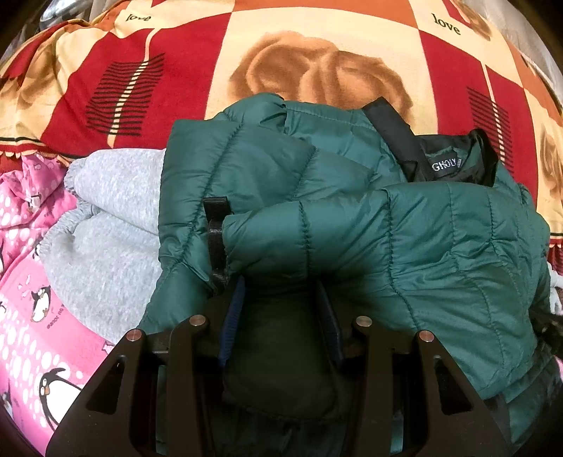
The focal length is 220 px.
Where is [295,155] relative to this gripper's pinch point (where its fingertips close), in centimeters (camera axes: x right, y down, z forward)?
(1.1, -8.5, 0.8)

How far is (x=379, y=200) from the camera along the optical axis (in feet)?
0.378

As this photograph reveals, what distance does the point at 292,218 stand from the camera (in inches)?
4.31

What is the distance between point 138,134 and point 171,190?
163mm

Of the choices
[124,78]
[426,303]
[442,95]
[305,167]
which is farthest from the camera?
[124,78]

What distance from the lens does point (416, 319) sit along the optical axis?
10.0 centimetres

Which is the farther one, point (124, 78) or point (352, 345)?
point (124, 78)

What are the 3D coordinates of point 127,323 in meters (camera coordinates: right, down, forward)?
(-0.100, 0.061, 0.107)

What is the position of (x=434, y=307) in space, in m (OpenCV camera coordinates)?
(0.096, 0.047, 0.102)

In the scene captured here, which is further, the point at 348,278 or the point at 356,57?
the point at 356,57

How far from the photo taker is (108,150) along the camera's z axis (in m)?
0.180

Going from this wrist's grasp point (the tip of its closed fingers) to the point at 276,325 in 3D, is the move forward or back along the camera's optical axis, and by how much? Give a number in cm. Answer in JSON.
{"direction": "back", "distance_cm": 2.2}

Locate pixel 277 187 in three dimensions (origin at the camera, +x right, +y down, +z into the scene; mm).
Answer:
(-1, -26, 131)

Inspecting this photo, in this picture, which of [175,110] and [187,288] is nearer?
[187,288]

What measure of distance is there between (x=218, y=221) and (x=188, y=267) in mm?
33

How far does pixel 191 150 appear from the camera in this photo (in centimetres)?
12.8

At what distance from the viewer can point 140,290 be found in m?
0.125

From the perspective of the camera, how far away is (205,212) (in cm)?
11.5

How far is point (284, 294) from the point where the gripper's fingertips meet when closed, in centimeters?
1.0

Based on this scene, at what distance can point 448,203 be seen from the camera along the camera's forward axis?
12.6 cm

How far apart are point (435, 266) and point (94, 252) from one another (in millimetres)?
262

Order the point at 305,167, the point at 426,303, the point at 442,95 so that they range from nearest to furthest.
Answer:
the point at 426,303 → the point at 305,167 → the point at 442,95

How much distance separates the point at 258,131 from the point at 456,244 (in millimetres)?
168

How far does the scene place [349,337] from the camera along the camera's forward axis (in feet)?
0.231

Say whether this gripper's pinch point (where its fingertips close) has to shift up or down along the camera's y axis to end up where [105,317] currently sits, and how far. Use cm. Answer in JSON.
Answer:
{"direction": "down", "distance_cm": 2.5}

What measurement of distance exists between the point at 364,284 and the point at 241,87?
0.748ft

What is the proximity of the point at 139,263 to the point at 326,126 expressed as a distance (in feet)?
0.594
